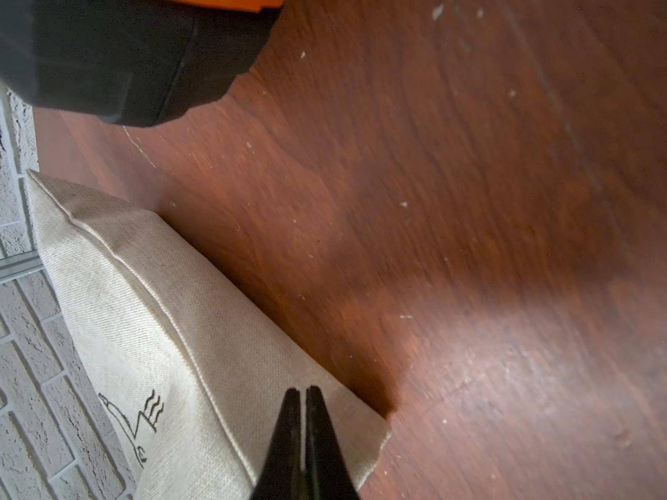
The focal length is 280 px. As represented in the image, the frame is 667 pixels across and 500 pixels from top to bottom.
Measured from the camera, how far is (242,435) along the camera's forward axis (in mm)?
105

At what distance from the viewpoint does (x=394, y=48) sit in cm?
7.9

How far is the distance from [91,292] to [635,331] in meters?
0.214

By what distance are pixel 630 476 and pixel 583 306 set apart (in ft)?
0.162

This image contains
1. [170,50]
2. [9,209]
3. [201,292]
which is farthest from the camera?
[9,209]

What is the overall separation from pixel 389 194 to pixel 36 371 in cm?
81.8

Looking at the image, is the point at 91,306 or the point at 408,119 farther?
the point at 91,306

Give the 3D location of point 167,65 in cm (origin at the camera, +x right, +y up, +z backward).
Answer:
(-4.3, 4.5, -6.8)

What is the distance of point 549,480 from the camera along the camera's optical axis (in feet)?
0.327

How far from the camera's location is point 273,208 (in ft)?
0.405

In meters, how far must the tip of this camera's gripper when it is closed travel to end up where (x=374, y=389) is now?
0.043

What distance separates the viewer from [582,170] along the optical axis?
70mm

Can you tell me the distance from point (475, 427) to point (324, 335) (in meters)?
0.065

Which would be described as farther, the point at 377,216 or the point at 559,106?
the point at 377,216

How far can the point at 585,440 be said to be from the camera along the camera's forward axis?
0.090m

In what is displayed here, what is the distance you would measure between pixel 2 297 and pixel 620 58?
0.905 metres

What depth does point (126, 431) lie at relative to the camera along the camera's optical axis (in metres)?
0.159

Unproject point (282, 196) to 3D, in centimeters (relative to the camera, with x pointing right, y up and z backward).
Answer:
(-2.3, 2.2, -11.9)

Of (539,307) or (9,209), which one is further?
(9,209)

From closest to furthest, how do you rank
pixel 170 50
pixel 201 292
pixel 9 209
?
pixel 170 50
pixel 201 292
pixel 9 209

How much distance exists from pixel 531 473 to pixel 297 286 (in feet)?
0.340

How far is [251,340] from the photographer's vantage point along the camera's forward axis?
0.133 metres

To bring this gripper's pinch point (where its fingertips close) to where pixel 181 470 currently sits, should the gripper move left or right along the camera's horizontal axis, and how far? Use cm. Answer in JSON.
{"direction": "left", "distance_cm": 5.4}

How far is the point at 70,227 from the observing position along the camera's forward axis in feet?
0.460

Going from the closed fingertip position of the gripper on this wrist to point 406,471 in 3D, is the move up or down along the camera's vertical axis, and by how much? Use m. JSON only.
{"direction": "down", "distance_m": 0.046}

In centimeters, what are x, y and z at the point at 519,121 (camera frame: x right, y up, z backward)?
(4.4, 2.9, -7.2)

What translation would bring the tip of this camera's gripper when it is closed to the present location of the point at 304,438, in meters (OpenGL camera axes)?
(0.001, 0.003, 0.021)
